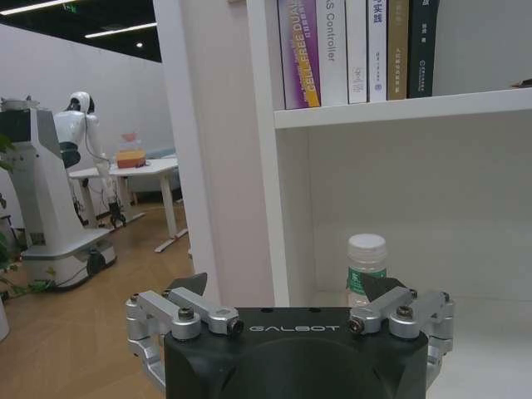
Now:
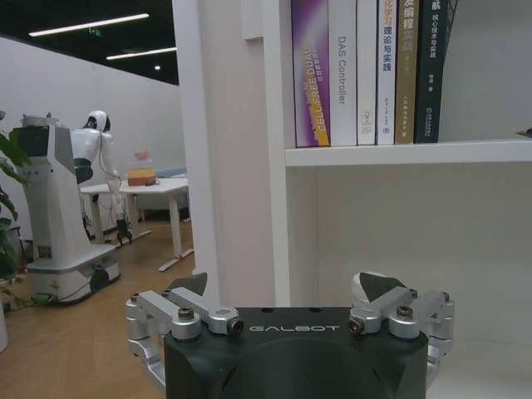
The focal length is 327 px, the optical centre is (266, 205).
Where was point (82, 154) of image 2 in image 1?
[68, 137]
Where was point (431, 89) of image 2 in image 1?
[424, 40]
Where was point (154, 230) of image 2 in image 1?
[147, 212]
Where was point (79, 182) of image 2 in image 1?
[67, 167]
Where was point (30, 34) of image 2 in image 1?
[2, 13]
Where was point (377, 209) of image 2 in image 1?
[371, 173]
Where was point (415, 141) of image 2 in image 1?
[408, 97]
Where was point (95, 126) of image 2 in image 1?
[78, 108]
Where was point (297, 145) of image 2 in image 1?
[286, 107]
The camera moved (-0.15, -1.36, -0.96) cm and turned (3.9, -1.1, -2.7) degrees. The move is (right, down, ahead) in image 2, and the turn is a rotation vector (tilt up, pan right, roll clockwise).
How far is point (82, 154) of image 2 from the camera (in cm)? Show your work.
In image 1: (68, 137)
Lens distortion: small
Corrected for the turn = (68, 137) rotated by (-3.9, 1.1, 2.7) degrees = (82, 152)
Disparity in y = 152 − 154 = -2 px, too small to triangulate
Depth by eye ≈ 247.3 cm
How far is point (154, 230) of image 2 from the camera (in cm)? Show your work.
In image 1: (147, 212)
Lens distortion: small
Corrected for the turn = (147, 212) rotated by (-3.9, 1.1, 2.7) degrees = (153, 229)
Disparity in x = 153 − 154 = -1 px, too small to triangulate
Depth by eye ≈ 410.7 cm
